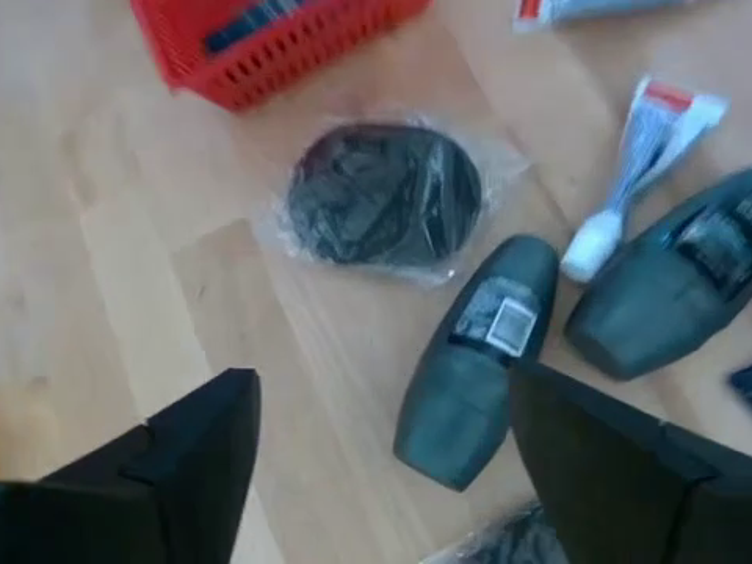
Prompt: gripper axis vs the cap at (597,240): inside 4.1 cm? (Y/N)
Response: N.

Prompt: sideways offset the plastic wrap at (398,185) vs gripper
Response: 2.0 cm right.

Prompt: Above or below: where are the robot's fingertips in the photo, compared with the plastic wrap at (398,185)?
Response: Below.

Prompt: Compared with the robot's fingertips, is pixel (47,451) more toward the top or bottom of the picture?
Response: Bottom.

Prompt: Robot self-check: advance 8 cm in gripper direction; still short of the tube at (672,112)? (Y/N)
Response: Y.

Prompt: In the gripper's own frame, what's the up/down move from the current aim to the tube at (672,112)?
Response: 5.3 cm up.

